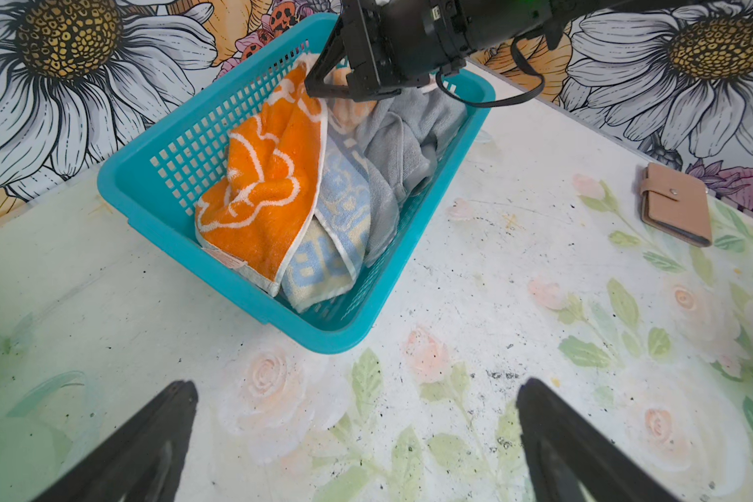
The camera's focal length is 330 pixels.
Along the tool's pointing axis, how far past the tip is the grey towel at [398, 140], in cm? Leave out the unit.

31.0

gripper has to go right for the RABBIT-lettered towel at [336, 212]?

No.

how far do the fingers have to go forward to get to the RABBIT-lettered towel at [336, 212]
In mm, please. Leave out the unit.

236

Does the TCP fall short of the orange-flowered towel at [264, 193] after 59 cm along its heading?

No.

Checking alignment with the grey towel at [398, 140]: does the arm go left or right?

right

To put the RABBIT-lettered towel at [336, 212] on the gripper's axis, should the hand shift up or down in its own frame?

down

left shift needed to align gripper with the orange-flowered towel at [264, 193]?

Yes.

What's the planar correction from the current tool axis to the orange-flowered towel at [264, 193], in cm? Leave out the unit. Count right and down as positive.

-9.0, 4.8

